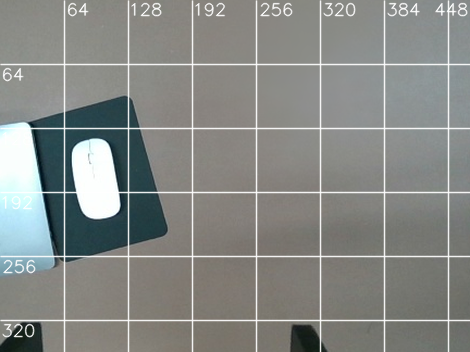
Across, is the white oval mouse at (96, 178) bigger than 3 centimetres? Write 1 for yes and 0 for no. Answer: 1
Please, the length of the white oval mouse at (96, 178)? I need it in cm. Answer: 11.2
